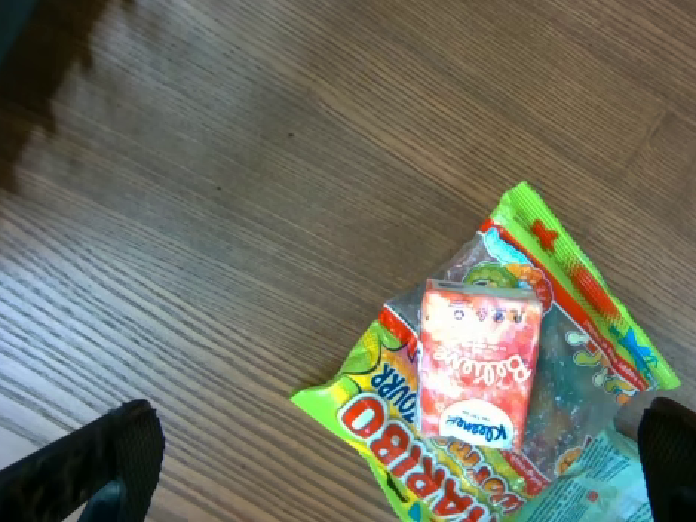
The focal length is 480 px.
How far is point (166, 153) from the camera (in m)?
0.242
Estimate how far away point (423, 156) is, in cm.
25.1
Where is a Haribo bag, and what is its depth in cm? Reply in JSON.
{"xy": [450, 479], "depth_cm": 24.9}
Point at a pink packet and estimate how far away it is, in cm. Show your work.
Position in the image: (480, 319)
Edges: (466, 441), (485, 286)
Size in pixels = sqrt((485 - 466)**2 + (441 - 286)**2) = 156 px
True size ~ 7.2 cm
Depth = focal length * true size / size in pixels = 480 * 7.2 / 156 = 22.2 cm
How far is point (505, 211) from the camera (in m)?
0.233
